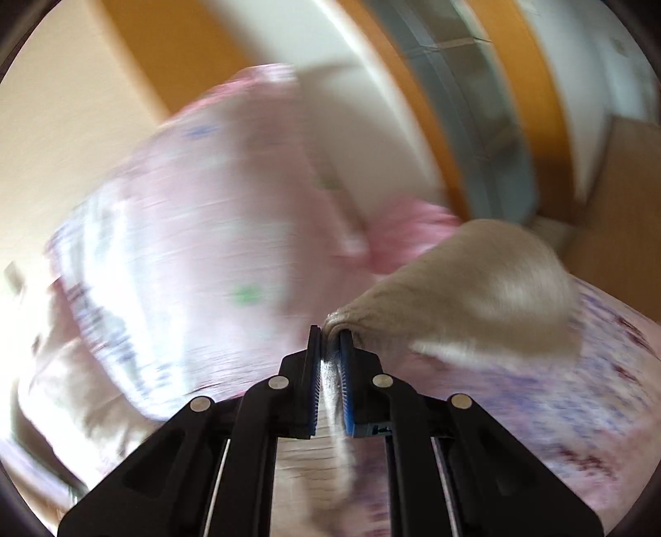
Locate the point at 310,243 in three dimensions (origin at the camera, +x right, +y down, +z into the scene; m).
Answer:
(-0.021, -0.028, 0.282)

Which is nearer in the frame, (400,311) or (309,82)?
(400,311)

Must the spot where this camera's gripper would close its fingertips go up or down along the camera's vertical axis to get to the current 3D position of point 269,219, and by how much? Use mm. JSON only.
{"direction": "up", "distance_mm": 87}

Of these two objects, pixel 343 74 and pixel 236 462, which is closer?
pixel 236 462

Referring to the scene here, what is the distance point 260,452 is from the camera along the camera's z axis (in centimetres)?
4.7

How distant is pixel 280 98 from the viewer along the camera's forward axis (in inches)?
11.01

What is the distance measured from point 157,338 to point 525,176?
1.44 metres

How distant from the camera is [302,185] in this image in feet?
0.91

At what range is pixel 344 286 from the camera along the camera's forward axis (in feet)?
1.04

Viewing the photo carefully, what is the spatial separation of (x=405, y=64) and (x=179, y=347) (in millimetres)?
601

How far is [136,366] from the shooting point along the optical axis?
27.4 cm

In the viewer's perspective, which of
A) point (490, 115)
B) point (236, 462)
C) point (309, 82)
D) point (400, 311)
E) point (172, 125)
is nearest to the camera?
point (236, 462)

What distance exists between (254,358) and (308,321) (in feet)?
0.27

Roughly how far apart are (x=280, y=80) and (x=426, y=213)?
31.8 cm

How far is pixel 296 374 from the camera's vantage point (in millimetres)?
82

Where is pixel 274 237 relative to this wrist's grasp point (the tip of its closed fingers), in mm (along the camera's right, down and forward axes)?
(-60, -69, 132)

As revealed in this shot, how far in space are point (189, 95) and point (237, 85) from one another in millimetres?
89

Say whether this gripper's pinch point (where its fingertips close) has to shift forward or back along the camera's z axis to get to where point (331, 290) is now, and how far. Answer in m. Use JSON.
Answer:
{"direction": "forward", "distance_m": 0.172}

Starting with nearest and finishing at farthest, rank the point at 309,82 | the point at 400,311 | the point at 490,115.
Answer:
the point at 400,311, the point at 309,82, the point at 490,115

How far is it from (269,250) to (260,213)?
40 millimetres

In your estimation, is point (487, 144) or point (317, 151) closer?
point (317, 151)

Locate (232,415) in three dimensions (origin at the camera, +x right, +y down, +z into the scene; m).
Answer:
(-0.030, 0.046, 0.065)

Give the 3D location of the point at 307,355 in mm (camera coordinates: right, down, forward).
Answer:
(-8, 33, 91)

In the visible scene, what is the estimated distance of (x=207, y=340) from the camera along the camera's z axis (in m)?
0.27

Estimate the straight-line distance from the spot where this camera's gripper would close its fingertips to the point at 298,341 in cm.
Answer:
17.0

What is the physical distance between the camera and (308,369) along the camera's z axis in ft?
0.28

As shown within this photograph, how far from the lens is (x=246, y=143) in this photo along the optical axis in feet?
0.83
